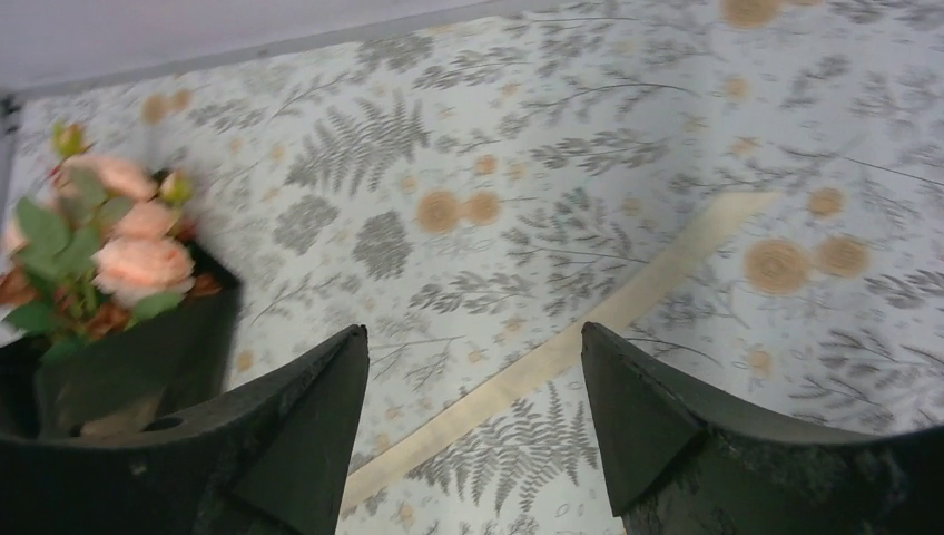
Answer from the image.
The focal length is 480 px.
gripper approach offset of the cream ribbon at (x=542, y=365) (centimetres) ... 10.4
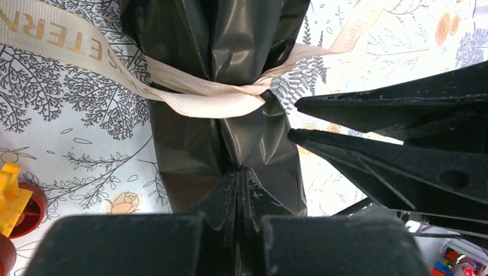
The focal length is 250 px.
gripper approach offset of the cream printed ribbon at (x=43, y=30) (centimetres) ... 3.7
